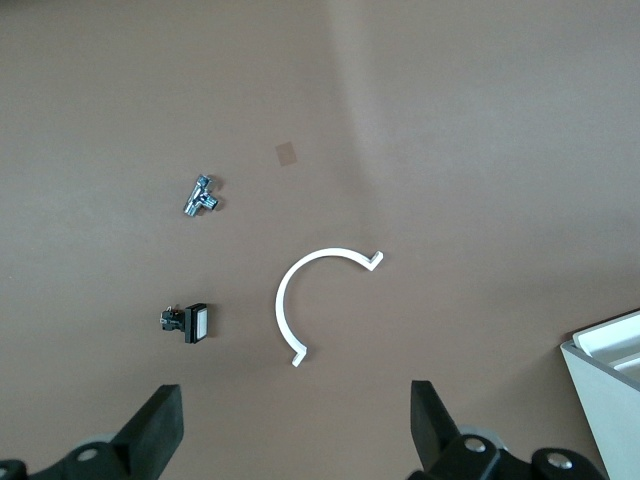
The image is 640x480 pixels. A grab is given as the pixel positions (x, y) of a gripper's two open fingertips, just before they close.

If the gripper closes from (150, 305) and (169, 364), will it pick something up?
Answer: No

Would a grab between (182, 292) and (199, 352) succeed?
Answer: Yes

